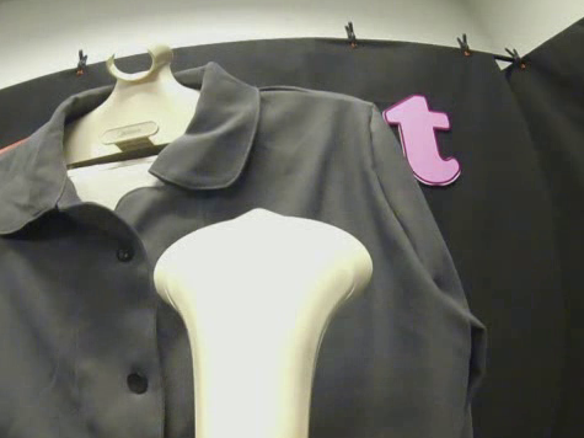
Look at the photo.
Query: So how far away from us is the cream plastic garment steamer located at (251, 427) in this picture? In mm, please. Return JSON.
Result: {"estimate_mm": 99}
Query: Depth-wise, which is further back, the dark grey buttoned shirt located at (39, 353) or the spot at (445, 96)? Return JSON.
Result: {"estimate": "spot at (445, 96)"}
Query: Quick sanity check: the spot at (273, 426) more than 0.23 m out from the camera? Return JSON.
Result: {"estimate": false}
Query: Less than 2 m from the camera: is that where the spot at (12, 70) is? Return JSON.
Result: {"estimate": true}
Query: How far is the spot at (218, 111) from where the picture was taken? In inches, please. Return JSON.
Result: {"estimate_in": 12.3}
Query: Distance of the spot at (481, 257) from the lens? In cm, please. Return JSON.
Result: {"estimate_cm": 97.1}
